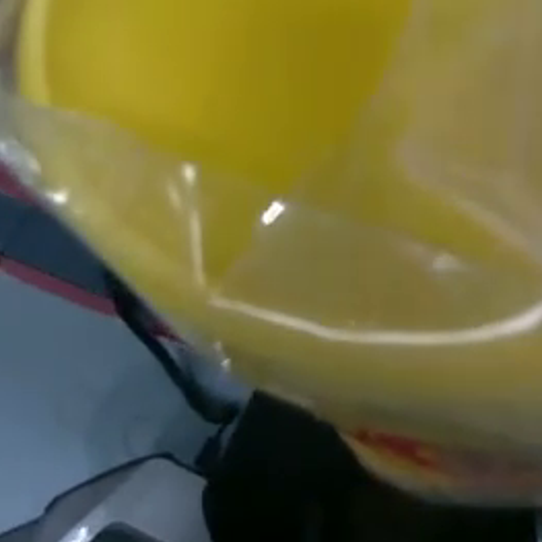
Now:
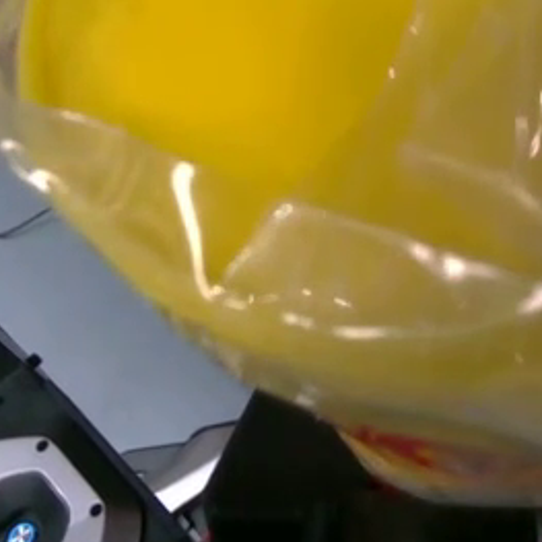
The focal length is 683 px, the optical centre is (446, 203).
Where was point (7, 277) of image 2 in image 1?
out of view
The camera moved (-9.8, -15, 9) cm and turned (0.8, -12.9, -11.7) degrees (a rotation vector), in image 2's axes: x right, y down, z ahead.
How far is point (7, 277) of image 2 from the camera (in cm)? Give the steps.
Match in image 1: out of view, so can't triangulate
Depth ≈ 137.7 cm
